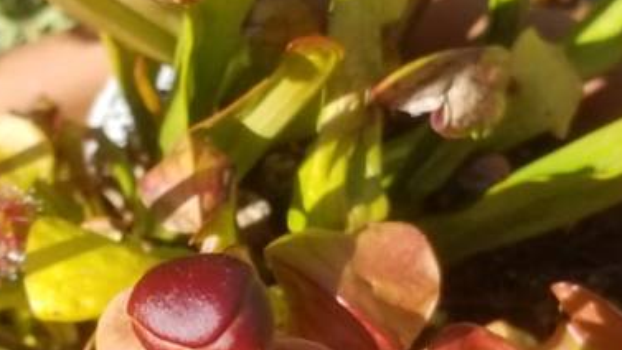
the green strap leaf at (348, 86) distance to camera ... 52.8 cm
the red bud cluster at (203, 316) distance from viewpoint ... 38.0 cm
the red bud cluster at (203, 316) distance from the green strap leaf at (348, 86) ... 16.4 cm
